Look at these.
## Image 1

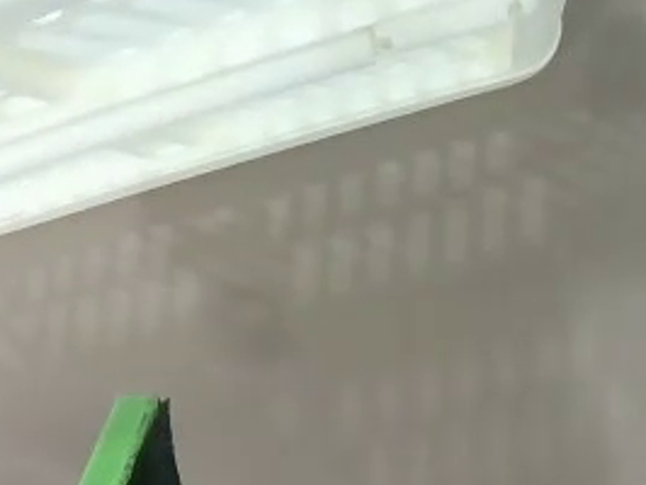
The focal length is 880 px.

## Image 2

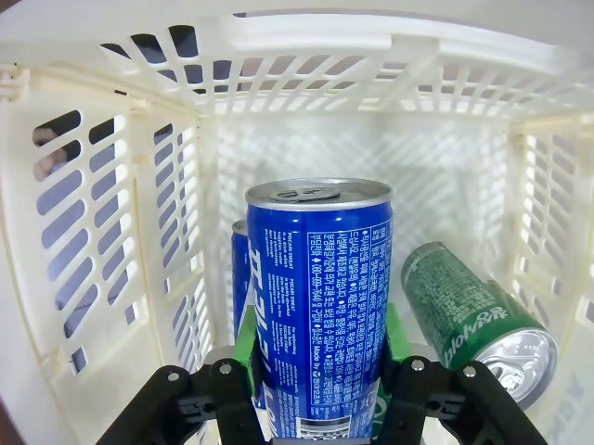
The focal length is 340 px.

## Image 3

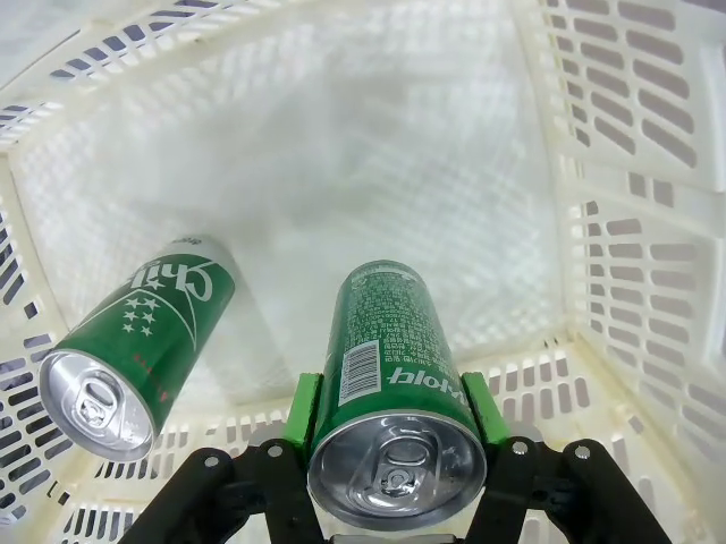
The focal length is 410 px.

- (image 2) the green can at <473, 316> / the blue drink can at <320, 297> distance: 76 millimeters
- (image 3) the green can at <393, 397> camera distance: 106 millimeters
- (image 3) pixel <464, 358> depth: 263 millimeters
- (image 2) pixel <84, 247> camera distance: 111 millimeters
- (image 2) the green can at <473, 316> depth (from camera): 128 millimeters
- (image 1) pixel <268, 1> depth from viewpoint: 147 millimeters
